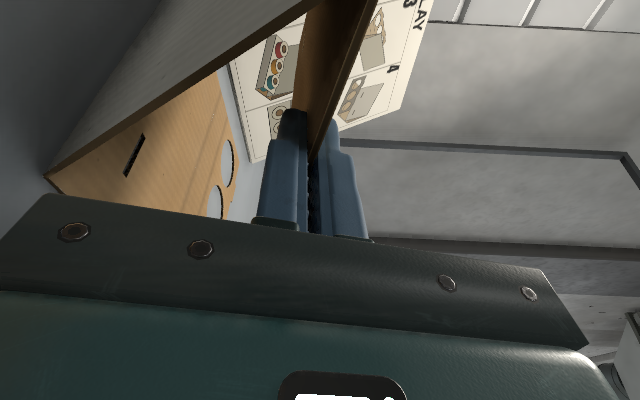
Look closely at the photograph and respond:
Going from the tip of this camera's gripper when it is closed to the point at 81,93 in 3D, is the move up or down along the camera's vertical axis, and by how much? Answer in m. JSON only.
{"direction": "up", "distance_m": 0.019}

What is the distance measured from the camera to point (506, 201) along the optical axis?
1.086 metres

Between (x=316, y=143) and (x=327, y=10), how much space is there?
0.229 feet

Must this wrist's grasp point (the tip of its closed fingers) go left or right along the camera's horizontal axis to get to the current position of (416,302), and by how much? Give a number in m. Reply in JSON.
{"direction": "right", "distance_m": 0.025}

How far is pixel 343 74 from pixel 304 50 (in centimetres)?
15.8

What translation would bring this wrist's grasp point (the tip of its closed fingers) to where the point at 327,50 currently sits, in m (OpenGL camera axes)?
(0.009, 0.023, 0.030)

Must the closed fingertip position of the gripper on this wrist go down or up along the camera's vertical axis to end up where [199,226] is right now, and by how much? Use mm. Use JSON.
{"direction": "down", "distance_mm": 37}

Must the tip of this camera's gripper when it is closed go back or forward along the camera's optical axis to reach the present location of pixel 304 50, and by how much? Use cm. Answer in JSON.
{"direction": "forward", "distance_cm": 8.0}

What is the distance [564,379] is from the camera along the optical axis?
2.25 inches

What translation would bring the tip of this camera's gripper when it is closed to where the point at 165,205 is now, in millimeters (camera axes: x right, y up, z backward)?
(-107, -36, -87)

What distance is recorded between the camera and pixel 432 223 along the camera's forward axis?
47.89 inches

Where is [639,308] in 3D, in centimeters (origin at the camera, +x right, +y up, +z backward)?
(193.6, -65.7, -194.6)

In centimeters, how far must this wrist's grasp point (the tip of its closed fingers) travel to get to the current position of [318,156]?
3.6

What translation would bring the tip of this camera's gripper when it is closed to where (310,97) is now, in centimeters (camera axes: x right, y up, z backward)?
(0.2, 1.4, 0.6)

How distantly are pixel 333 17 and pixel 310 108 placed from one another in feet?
0.114

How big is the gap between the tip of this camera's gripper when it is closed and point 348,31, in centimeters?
6.5

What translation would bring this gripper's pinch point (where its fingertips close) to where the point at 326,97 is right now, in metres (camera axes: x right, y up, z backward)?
(0.008, 0.001, 0.047)

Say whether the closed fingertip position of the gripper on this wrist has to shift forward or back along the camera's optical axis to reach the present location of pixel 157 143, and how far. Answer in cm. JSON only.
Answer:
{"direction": "forward", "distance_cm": 7.1}

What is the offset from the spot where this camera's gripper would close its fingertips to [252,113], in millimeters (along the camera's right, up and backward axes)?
(-88, 89, -299)

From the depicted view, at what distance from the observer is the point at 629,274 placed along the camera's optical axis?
1.403m
